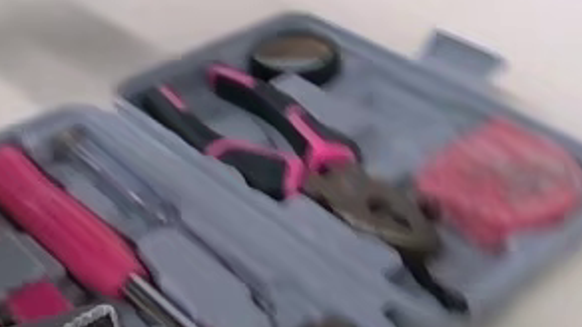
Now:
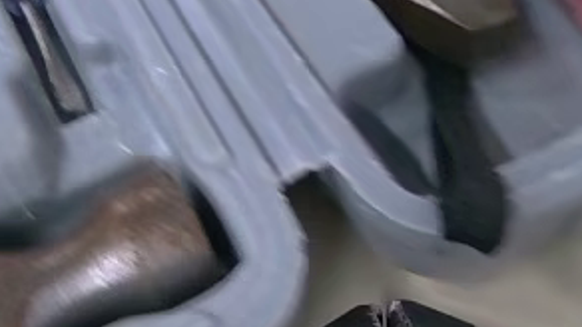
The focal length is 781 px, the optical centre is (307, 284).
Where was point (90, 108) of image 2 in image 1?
[274, 305]
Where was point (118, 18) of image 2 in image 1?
[282, 266]
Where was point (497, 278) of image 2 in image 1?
out of view
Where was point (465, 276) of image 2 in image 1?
out of view
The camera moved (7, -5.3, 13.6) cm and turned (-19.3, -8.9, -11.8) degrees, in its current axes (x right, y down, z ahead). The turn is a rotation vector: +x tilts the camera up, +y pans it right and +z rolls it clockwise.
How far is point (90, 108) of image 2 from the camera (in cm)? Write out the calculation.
Same point in image 1: (274, 305)
Lens distortion: small
Corrected for the turn = (274, 305) rotated by (19.3, 8.9, 11.8) degrees = (422, 40)
Disparity in x = 422 - 90 = 332 px
Pixels from centre = 422 - 307 = 115 px
Depth = (focal length × move right - pixels from centre × move ahead) / disparity = (781 × 7 - 115 × 13.6) / 332 = (5467 - 1564) / 332 = 3903 / 332 = 11.8 cm
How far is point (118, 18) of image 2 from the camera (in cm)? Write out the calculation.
Same point in image 1: (282, 266)
Lens distortion: small
Corrected for the turn = (282, 266) rotated by (19.3, 8.9, 11.8) degrees = (440, -2)
Disparity in x = 440 - 118 = 322 px
Pixels from centre = 440 - 307 = 133 px
Depth = (focal length × move right - pixels from centre × move ahead) / disparity = (781 × 7 - 133 × 13.6) / 322 = (5467 - 1808.8) / 322 = 3658.2 / 322 = 11.4 cm
